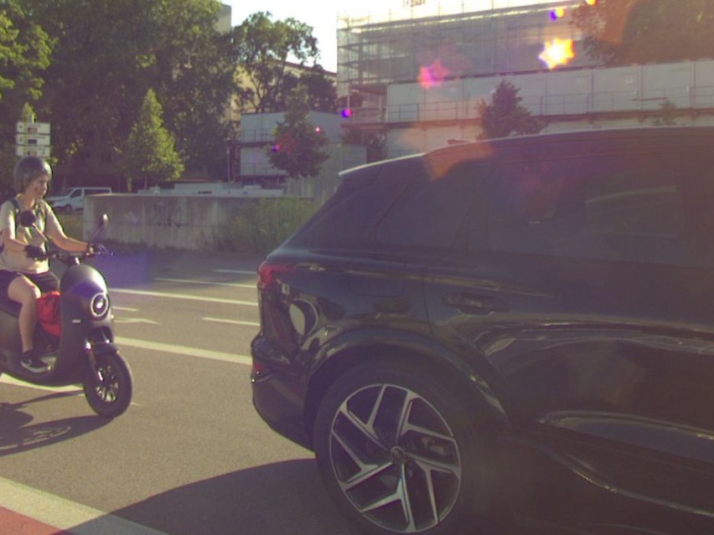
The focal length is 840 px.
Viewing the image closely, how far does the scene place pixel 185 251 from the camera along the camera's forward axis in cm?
1654

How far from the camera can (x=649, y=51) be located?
193 feet

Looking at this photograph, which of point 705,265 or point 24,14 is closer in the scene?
point 705,265

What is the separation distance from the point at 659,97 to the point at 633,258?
1891 inches

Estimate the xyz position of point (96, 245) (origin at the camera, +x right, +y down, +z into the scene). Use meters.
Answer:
(-1.79, -0.13, 5.57)

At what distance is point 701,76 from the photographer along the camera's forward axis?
47.0 metres

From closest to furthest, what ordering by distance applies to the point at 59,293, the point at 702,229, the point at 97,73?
the point at 702,229 < the point at 59,293 < the point at 97,73

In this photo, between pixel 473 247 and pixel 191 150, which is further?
pixel 191 150

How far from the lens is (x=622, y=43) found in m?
62.1

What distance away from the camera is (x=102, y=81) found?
2736 inches

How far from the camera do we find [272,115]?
71.4 meters

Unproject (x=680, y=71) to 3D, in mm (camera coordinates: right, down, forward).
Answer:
(16565, -10151, 47413)

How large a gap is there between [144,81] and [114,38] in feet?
16.0

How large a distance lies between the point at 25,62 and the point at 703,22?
51135mm

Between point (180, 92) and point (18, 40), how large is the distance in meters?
17.6

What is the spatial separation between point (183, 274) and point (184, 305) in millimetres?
3527

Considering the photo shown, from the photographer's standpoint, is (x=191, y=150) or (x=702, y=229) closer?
(x=702, y=229)

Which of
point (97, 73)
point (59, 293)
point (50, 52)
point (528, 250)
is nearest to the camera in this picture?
point (528, 250)

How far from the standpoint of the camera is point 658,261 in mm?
3129

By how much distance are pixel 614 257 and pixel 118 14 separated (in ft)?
253

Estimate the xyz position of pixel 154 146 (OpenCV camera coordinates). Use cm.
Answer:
(-977, -558, 3917)

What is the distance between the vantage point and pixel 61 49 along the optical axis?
73.6 meters

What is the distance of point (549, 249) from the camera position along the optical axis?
332 cm
